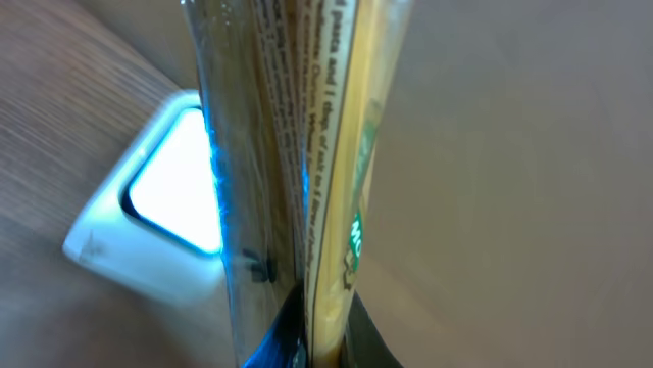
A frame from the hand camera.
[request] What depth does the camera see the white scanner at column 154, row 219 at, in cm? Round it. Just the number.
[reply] 20
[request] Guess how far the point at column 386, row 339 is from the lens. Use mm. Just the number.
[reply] 367
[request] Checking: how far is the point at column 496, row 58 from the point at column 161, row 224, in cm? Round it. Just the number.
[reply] 23
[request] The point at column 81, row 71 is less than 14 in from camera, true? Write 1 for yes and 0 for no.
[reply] 1
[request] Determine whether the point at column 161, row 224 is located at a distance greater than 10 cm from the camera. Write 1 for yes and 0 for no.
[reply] 1
